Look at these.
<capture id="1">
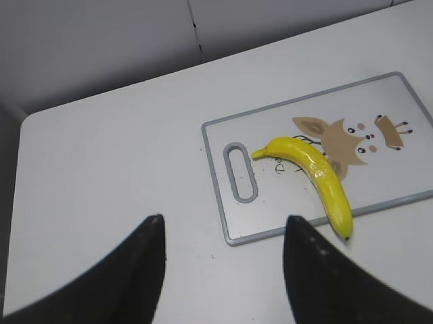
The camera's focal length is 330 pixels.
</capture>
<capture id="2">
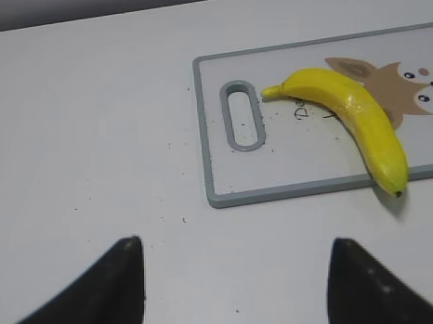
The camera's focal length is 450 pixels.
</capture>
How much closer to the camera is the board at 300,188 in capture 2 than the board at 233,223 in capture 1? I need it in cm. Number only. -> 8.7
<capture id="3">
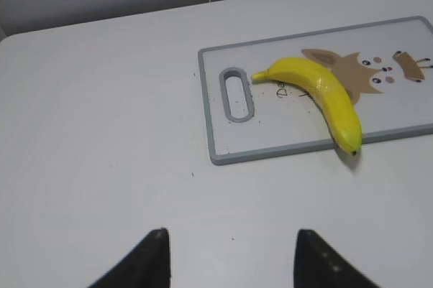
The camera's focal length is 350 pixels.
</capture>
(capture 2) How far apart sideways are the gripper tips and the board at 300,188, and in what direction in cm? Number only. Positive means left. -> -6.3
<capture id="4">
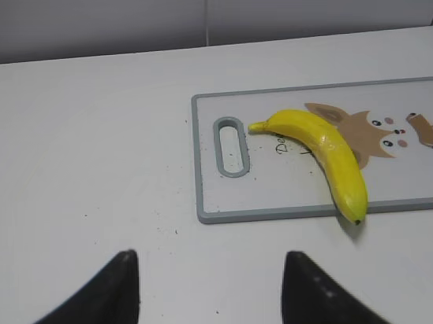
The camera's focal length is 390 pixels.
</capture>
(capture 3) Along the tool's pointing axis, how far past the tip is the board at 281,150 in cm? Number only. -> 31.1
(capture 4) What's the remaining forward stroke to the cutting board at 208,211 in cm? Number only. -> 28.7
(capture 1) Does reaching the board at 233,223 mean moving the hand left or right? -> right
